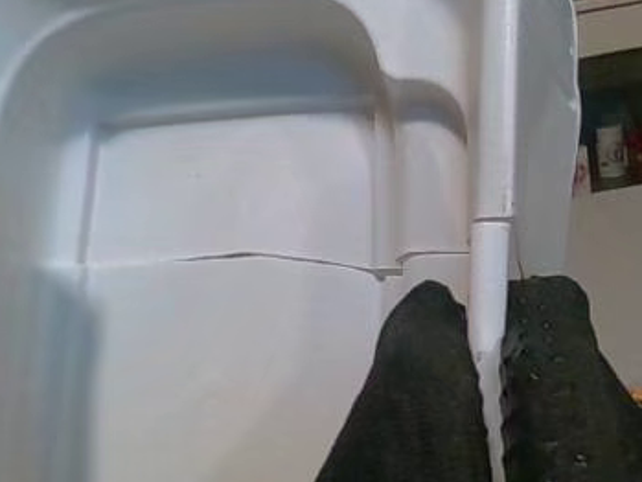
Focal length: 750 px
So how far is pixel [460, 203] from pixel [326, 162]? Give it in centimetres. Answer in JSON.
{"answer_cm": 3.2}
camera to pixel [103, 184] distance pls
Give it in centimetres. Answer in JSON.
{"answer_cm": 15.1}
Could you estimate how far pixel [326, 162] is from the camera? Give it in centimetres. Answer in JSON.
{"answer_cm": 13.6}
